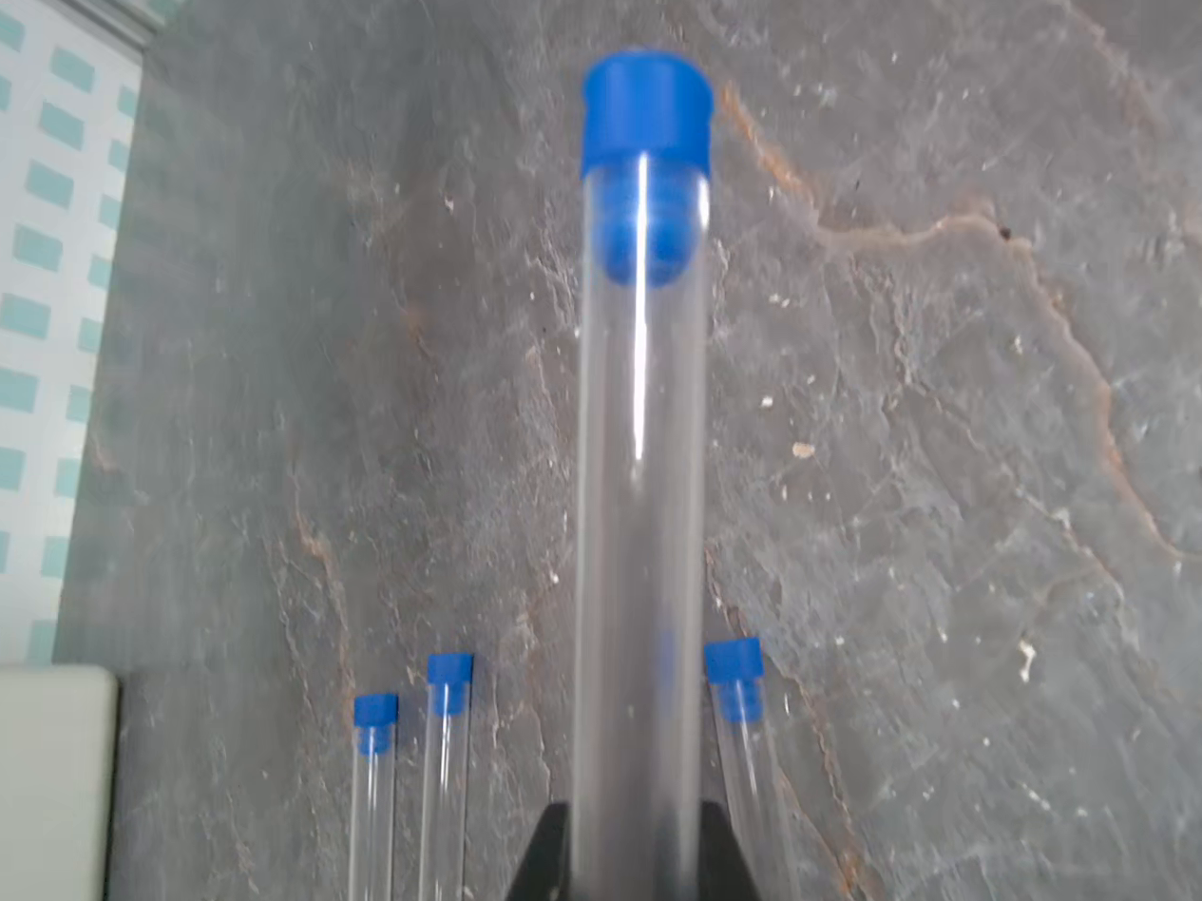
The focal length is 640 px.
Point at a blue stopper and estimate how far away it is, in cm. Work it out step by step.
Position in the image: (649, 96)
Endpoints: (586, 113), (712, 113)
Apparent size = 712 − 586 = 126 px
Physical size ≈ 1.4 cm
Distance from the camera = focal length × physical size / apparent size = 640 × 1.4 / 126 = 7.1 cm
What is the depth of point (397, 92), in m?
0.349
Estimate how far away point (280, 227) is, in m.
0.390
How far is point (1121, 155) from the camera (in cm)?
16.1
